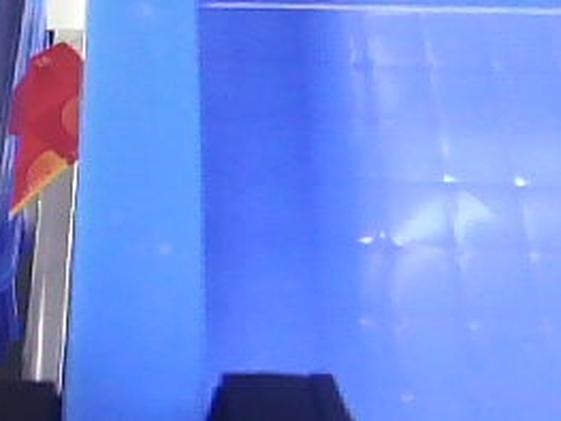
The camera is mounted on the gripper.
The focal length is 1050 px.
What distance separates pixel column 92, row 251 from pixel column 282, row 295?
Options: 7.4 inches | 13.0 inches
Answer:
7.4 inches
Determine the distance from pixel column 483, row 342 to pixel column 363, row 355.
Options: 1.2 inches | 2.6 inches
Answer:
1.2 inches
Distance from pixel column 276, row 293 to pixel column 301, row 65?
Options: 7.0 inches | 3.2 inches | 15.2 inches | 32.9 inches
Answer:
3.2 inches
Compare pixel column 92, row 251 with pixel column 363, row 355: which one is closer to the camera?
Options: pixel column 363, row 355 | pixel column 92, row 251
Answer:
pixel column 92, row 251
